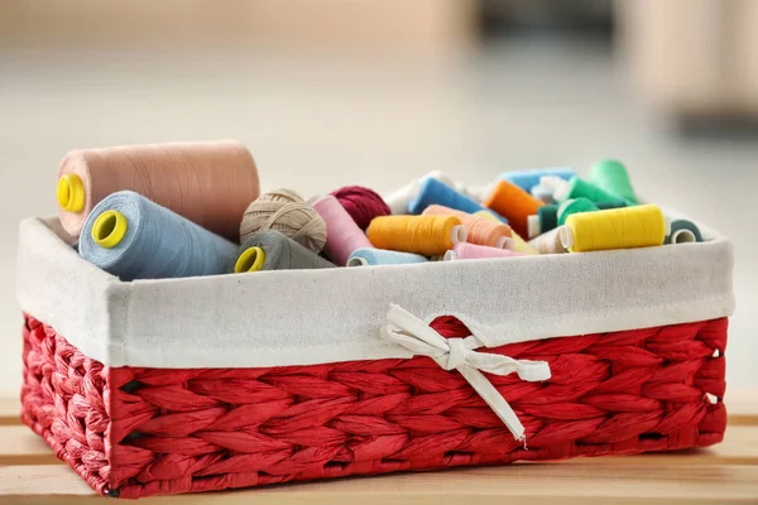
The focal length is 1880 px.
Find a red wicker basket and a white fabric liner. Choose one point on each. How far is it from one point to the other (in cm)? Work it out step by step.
Red wicker basket: pixel (369, 409), depth ≈ 94.1 cm
White fabric liner: pixel (359, 304), depth ≈ 92.7 cm
Offset across the image ≈ 5.3 cm
Depth offset = 94.1 − 92.7 = 1.4 cm
Distance = √(offset across the image² + depth offset²) = √(5.3² + 1.4²) = 5.5 cm
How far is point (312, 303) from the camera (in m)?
0.920
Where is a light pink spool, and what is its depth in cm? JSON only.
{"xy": [169, 182], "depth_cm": 102.8}
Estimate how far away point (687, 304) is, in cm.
99.5
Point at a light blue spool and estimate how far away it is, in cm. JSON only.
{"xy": [156, 243], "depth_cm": 93.9}
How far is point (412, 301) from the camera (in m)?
0.936
